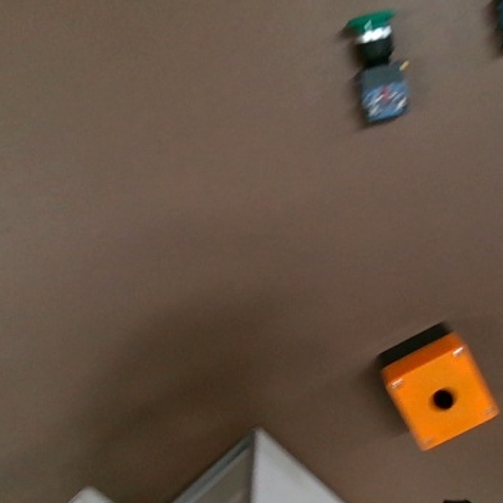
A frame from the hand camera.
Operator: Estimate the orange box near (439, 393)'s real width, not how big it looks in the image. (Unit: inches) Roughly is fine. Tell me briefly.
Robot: Around 3 in, I'd say.
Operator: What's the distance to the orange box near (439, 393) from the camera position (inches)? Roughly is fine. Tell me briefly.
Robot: Somewhere near 20 in.
